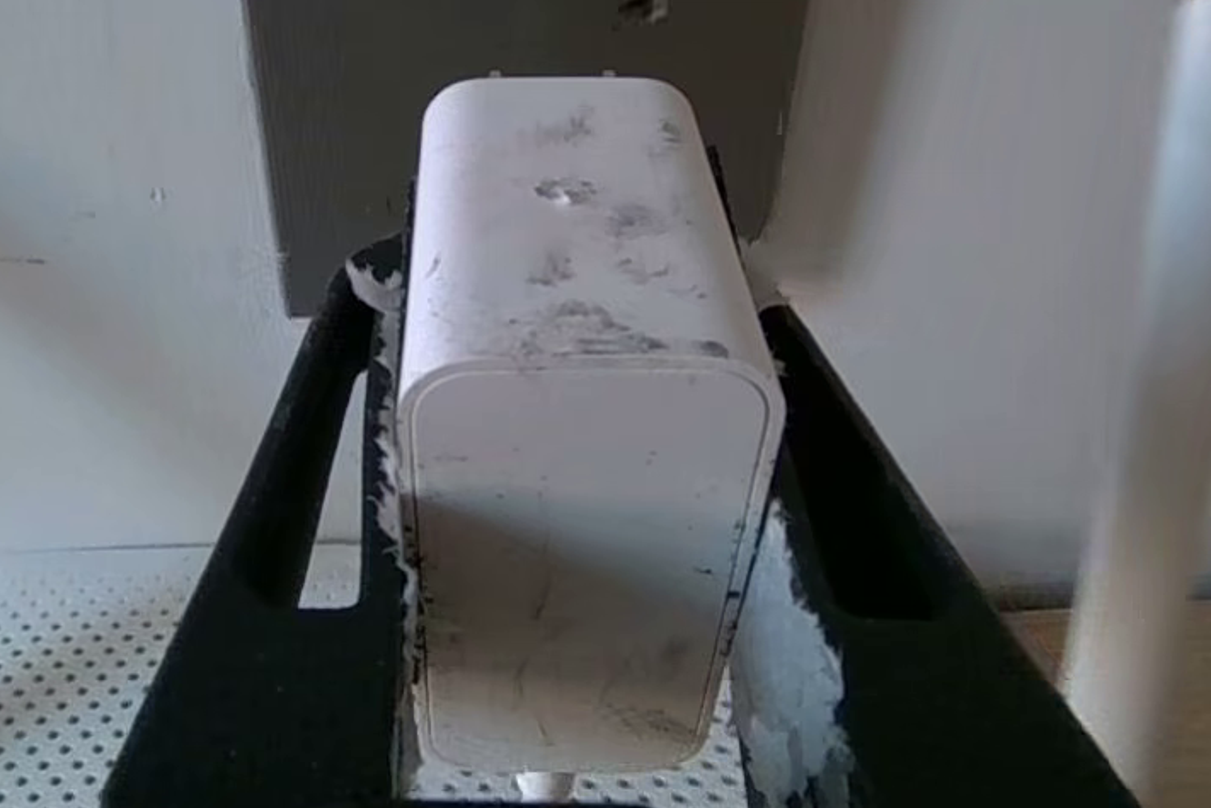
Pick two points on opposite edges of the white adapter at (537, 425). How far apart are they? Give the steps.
Real size ≈ 3.1 cm
Endpoints: (395, 416), (781, 441)
Apparent size = √((781 - 395)² + (441 - 416)²) = 387 px
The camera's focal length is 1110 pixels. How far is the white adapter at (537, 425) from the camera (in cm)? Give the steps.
Depth = focal length · real size / apparent size = 1110 · 3.1 / 387 = 8.9 cm
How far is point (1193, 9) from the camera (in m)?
0.135
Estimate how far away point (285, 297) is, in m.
0.198
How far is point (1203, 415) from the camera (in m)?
0.147
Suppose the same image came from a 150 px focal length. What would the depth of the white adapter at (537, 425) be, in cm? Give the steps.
Depth = focal length · real size / apparent size = 150 · 3.1 / 387 = 1.2 cm
